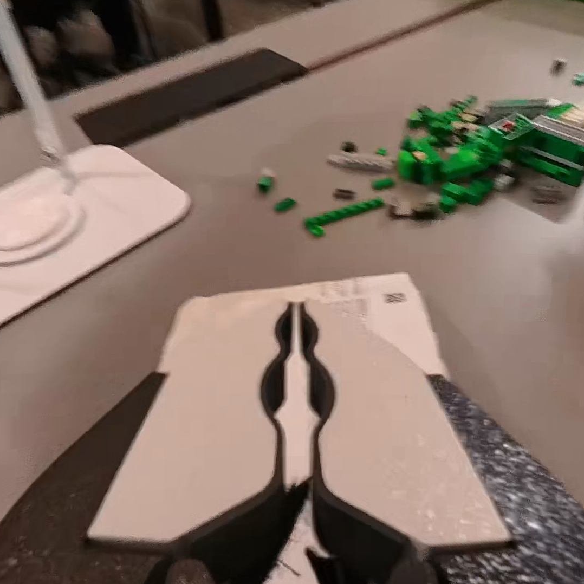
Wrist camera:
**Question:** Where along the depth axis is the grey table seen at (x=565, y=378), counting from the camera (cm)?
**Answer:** 22.6 cm.

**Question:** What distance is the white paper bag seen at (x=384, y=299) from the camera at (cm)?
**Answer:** 24.0 cm.

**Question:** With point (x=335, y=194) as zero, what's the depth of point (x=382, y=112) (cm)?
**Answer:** 9.0 cm.

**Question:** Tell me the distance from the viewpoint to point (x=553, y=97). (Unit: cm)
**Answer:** 42.9 cm.

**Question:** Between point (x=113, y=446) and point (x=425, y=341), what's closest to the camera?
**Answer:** Point (x=113, y=446).

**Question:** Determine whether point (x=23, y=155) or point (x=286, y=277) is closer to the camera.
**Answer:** Point (x=286, y=277).

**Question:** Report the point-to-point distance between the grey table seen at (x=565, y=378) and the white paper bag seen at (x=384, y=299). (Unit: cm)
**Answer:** 10.4 cm.

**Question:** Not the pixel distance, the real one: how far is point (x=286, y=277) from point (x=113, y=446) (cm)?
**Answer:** 23.0 cm.

